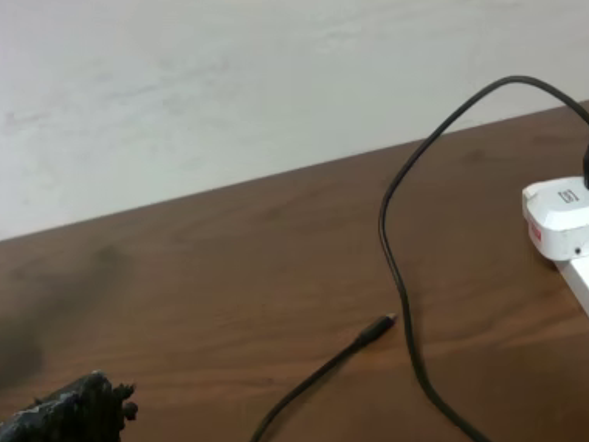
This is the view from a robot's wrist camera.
the camera and point (x=537, y=137) more than 1000 mm apart? Reply YES or NO.

NO

What is the distance between the camera and point (x=568, y=365)? A rough figure will do. Tell me briefly.

Close to 271 mm.

Quick one: depth of point (x=524, y=363)? A rough figure will do. Tell me briefly.

I'd say 282 mm.

Which is closest to the camera between point (x=186, y=17) and point (x=33, y=177)? Tell me briefly.

Pretty sure it's point (x=186, y=17).

Next, the distance between point (x=33, y=177) and point (x=524, y=363). A rough figure will do. Tell me briefly.

Somewhere around 622 mm.

how far away is point (x=242, y=185) from the camera in this shot
A rough figure will do. Tell me briefly.

The camera is 639 mm from point (x=242, y=185).

